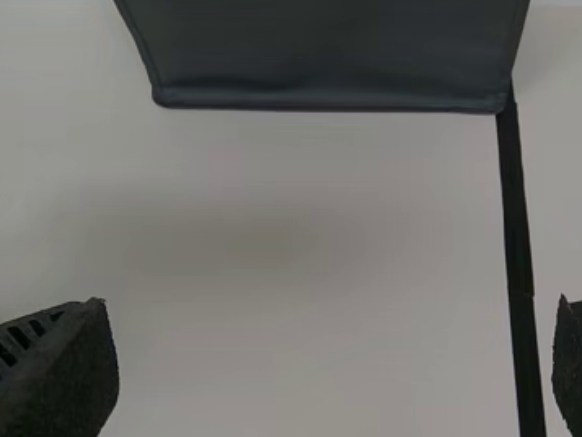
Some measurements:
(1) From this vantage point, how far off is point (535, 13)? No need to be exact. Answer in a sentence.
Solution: The distance between the camera and point (535, 13) comes out to 575 mm.
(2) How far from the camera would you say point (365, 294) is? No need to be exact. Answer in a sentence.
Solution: Point (365, 294) appears at a camera distance of 460 mm.
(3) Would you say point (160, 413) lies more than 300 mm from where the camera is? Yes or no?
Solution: yes
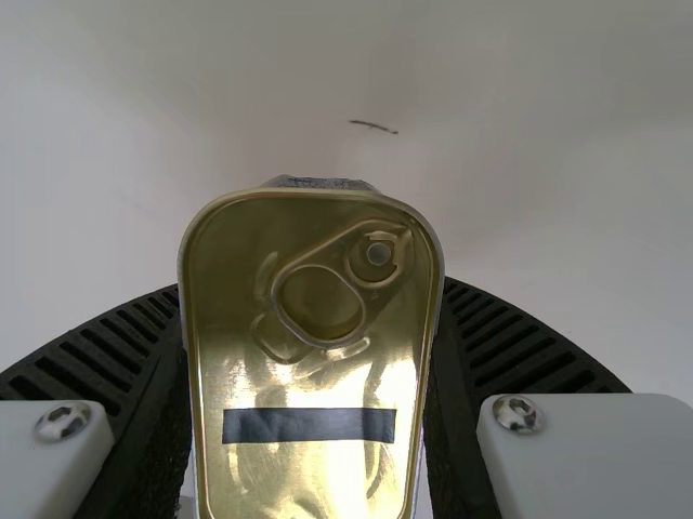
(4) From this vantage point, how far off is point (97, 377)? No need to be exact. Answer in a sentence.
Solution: The distance between the camera and point (97, 377) comes out to 76 mm.
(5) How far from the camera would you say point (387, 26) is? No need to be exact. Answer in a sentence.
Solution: Point (387, 26) appears at a camera distance of 184 mm.
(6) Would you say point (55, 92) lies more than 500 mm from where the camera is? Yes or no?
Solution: no
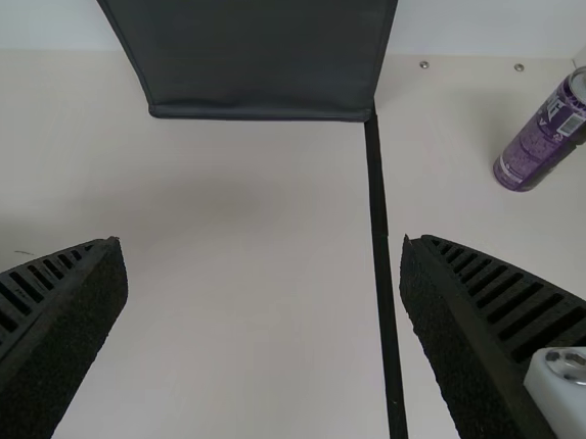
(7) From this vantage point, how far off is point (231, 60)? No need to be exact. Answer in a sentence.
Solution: The distance between the camera and point (231, 60) comes out to 448 mm.
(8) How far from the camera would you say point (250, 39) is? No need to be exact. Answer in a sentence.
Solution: Point (250, 39) appears at a camera distance of 421 mm.
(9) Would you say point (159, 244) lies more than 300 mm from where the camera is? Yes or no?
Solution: yes
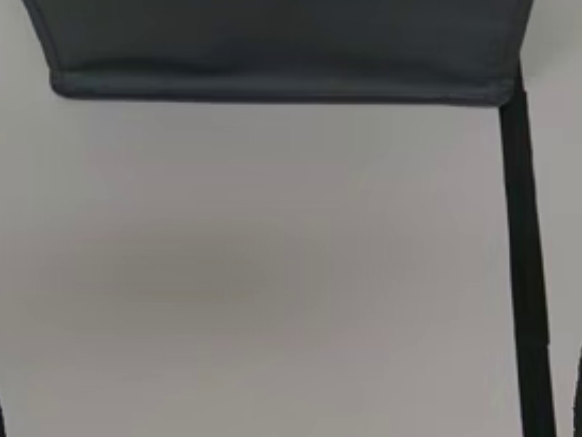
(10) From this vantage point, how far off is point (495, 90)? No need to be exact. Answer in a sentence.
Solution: The distance between the camera and point (495, 90) comes out to 531 mm.
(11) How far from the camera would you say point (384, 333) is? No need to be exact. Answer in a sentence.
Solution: Point (384, 333) appears at a camera distance of 463 mm.
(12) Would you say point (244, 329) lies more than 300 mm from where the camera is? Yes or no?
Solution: yes
